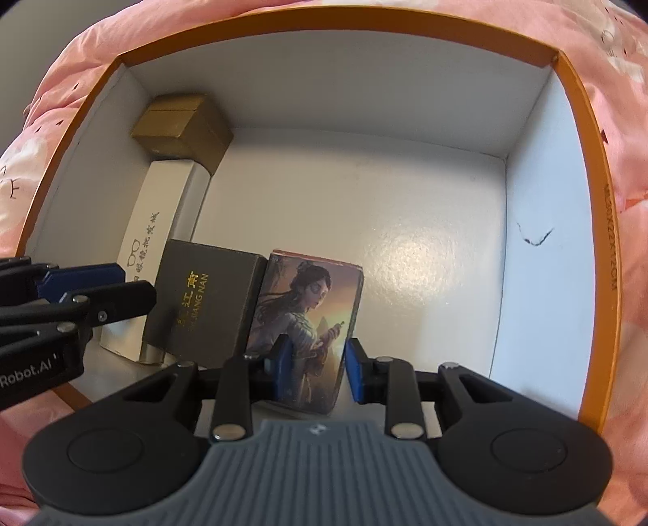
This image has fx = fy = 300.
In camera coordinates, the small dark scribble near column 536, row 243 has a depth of 13.5 cm.
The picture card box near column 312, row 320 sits 16.9 cm from the camera.
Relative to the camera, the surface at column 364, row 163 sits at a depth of 21.2 cm.
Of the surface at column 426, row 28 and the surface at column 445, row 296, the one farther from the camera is the surface at column 445, row 296.
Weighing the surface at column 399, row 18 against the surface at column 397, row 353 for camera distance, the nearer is the surface at column 399, row 18.
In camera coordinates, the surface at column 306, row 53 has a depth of 14.9 cm.
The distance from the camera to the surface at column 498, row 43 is 10.1 cm.
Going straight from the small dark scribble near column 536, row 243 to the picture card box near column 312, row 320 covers 13.4 cm.
